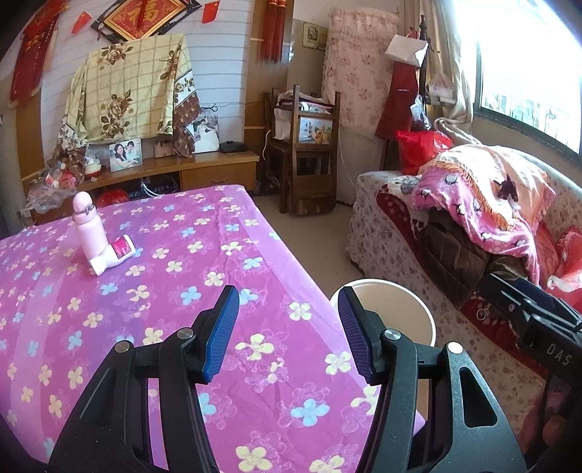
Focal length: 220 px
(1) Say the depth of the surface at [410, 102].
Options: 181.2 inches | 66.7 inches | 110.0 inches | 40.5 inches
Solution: 40.5 inches
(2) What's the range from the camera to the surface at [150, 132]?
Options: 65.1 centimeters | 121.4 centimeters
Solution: 121.4 centimeters
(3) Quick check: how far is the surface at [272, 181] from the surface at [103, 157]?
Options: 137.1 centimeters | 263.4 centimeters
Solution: 137.1 centimeters
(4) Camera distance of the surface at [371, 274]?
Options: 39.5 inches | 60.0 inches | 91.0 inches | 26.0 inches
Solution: 39.5 inches
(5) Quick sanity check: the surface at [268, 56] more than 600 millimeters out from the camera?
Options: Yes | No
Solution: Yes
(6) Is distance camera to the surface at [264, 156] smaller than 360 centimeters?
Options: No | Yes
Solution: Yes
